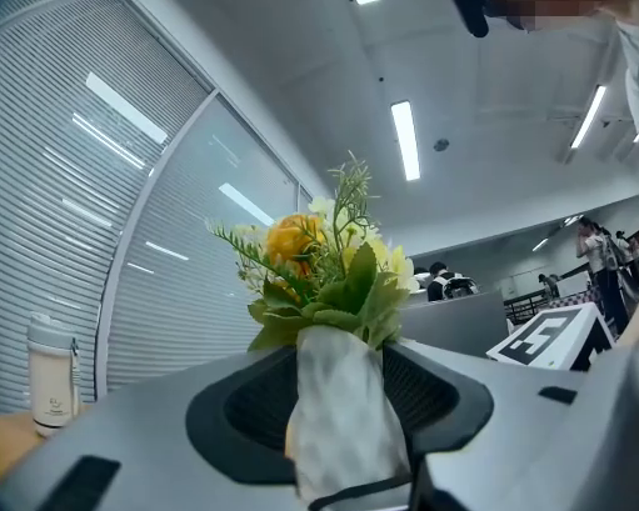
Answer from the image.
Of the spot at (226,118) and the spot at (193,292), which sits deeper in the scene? Looks like the spot at (226,118).
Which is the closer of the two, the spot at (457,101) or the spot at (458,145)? The nearer one is the spot at (457,101).
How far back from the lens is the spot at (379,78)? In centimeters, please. Its depth is about 178 cm.
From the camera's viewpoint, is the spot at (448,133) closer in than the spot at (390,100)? No
